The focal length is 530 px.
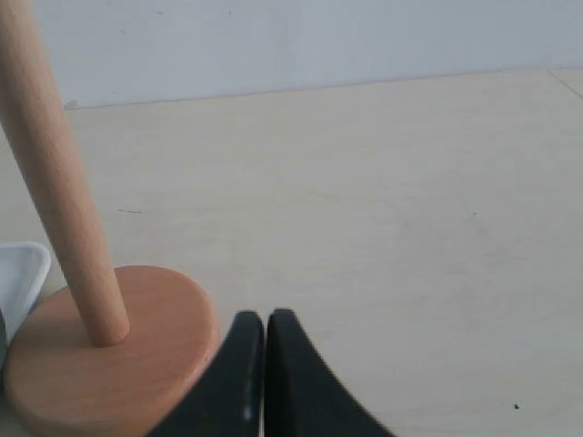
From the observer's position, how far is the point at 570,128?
1.717 feet

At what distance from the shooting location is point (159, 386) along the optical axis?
292mm

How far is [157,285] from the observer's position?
0.357 metres

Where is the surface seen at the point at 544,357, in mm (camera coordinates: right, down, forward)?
(142, 78, 313)

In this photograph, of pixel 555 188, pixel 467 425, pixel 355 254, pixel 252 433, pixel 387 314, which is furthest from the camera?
pixel 555 188

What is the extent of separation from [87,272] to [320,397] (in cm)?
22.7

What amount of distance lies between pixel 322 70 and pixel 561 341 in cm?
41.3

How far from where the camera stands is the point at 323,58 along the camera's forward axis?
0.621 meters

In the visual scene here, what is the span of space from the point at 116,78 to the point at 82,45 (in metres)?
0.051

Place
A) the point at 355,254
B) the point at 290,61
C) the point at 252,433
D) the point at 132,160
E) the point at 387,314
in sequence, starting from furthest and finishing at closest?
1. the point at 290,61
2. the point at 132,160
3. the point at 355,254
4. the point at 387,314
5. the point at 252,433

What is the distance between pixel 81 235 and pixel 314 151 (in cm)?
29.7

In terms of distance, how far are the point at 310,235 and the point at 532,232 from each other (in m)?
0.161

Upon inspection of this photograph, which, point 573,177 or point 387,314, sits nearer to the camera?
point 387,314

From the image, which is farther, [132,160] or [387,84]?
[387,84]

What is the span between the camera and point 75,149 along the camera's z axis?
242 millimetres

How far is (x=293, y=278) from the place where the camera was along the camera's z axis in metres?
0.377

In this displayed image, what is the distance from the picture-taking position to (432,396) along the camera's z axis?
11.68 inches

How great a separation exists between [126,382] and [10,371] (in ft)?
0.236

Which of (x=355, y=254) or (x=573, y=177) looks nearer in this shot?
(x=355, y=254)

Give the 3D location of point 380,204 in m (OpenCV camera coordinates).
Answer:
(0.073, -0.011, 0.443)

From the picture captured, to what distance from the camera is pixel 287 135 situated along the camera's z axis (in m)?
0.552

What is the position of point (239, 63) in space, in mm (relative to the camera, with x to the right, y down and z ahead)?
(-60, -181, 620)

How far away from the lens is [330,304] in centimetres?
35.5
